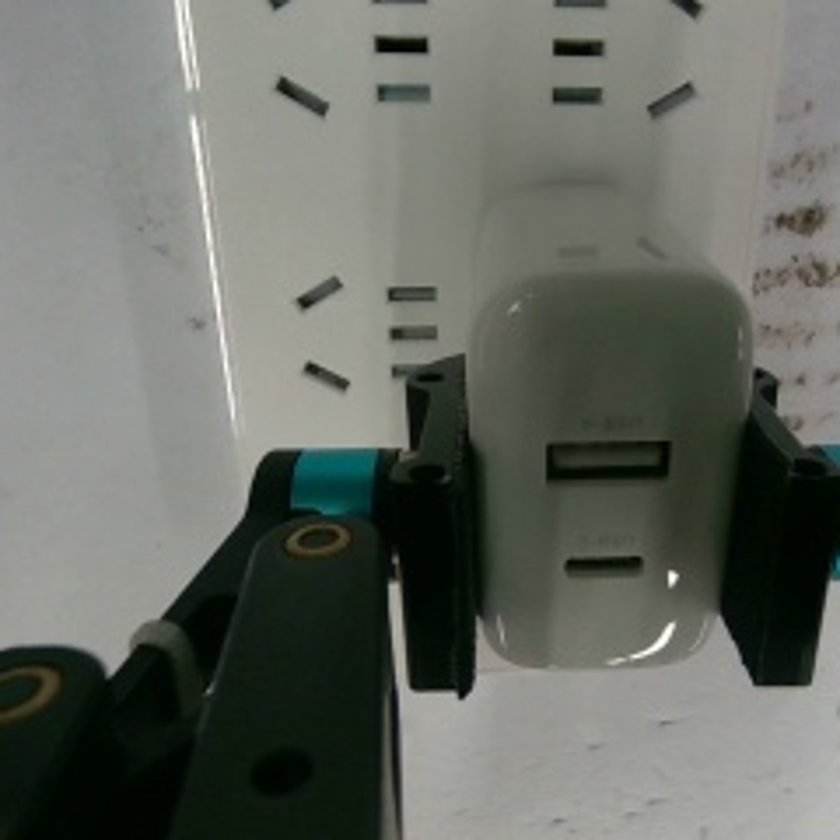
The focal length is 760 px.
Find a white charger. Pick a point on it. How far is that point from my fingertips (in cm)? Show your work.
Where the fingertips would meet: at (570, 463), depth ~ 11.2 cm
White charger: at (610, 341), depth ~ 8.4 cm
Forward = object depth - fingertip depth = 8.4 - 11.2 = -2.8 cm
Right of the fingertips ~ 0.2 cm
Down from the fingertips ~ -1.5 cm
Total distance = sqrt(forward**2 + right**2 + down**2) = sqrt((-2.8)**2 + 0.2**2 + (-1.5)**2) = 3.2 cm
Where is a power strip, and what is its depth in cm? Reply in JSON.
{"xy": [390, 110], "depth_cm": 10.9}
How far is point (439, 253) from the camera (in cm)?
11.9
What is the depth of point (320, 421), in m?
0.128
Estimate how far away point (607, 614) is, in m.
0.096
